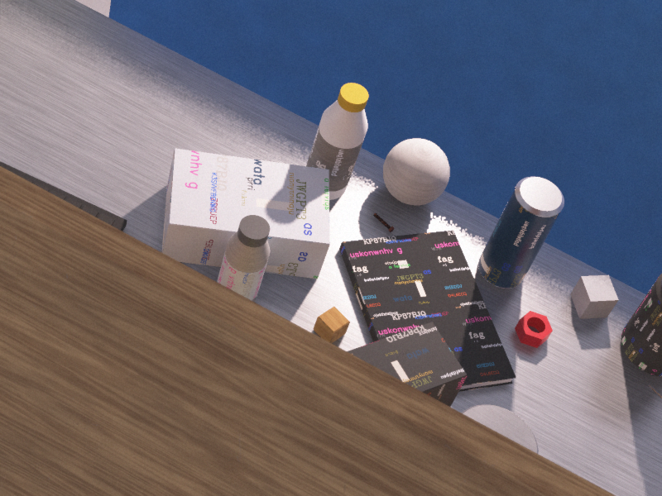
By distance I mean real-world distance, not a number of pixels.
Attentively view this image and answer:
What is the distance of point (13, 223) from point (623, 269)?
1424 mm

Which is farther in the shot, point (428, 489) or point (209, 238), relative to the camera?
point (209, 238)

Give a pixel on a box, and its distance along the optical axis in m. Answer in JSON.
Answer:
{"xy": [238, 193], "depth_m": 1.426}

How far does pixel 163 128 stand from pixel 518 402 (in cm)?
49.2

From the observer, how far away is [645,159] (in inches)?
74.13

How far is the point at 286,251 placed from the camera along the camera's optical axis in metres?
1.421

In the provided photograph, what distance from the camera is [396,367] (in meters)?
1.203

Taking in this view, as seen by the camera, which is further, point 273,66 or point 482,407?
point 273,66

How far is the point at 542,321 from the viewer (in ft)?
4.826

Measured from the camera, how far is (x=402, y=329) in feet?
4.686

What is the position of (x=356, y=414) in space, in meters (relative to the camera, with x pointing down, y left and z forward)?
(0.087, -0.013, 0.727)

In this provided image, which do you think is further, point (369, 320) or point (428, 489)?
point (369, 320)

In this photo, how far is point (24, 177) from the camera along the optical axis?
143.8 centimetres

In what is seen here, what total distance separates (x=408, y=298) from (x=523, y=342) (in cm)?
13.1

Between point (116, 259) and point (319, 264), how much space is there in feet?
2.345

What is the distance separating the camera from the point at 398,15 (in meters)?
1.903

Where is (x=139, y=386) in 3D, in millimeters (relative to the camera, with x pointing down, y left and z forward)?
(80, 111, 803)

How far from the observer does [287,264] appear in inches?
56.64

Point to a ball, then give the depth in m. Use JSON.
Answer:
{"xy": [416, 171], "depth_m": 1.497}
